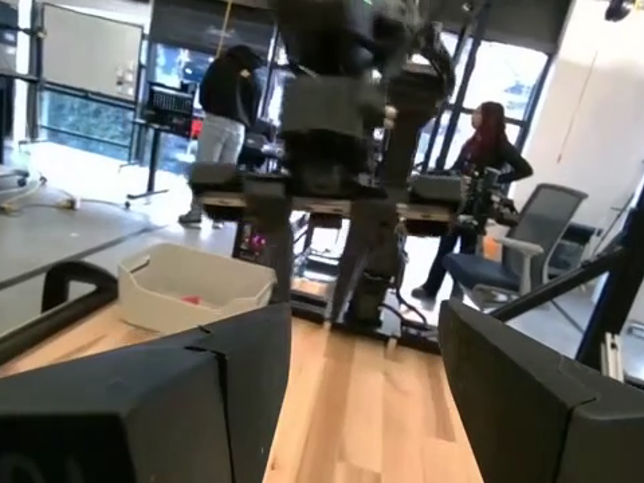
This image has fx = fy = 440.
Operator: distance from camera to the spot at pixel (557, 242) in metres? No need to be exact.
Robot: The camera is separated from the spot at pixel (557, 242) by 2.5 m.
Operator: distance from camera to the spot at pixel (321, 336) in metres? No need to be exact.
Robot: The camera is separated from the spot at pixel (321, 336) by 0.7 m.
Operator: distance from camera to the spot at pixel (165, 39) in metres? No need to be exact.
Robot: The camera is separated from the spot at pixel (165, 39) by 4.6 m.
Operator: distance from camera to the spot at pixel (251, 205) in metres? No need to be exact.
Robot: The camera is separated from the spot at pixel (251, 205) by 0.3 m.
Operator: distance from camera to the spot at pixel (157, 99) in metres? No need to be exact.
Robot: The camera is separated from the spot at pixel (157, 99) by 4.4 m.
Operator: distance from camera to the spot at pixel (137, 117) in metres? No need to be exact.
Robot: The camera is separated from the spot at pixel (137, 117) by 4.5 m.
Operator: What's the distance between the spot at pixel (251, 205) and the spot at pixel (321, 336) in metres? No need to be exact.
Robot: The estimated distance from the spot at pixel (321, 336) to the spot at pixel (251, 205) is 0.4 m.
